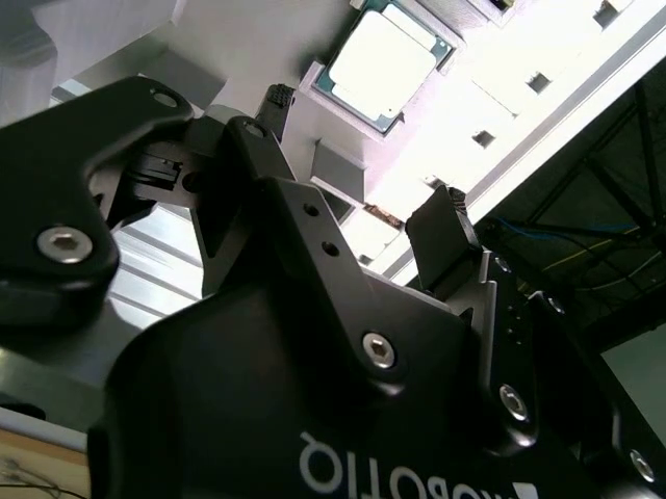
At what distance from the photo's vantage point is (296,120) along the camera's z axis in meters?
0.239

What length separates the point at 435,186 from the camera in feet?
0.887

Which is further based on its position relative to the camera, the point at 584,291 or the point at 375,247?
the point at 584,291

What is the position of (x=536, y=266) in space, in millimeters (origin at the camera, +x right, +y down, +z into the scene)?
(672, 60, 1341)

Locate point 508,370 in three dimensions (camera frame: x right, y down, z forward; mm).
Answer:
(36, 25, 84)

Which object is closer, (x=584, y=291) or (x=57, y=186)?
(x=57, y=186)

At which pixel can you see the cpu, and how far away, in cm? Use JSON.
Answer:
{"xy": [384, 64], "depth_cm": 20.4}

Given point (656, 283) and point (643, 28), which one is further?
point (656, 283)

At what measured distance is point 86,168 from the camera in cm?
7.3

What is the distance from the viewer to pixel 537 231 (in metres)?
1.150

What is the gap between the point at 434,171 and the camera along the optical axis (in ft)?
0.863

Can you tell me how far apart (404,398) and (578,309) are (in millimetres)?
1652

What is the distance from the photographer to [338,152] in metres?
0.253

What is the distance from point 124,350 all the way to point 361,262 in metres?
0.261

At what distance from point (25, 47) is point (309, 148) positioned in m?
0.173

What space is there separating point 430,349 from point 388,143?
0.186m

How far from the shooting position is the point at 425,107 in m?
0.237

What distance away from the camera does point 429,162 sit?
259 millimetres
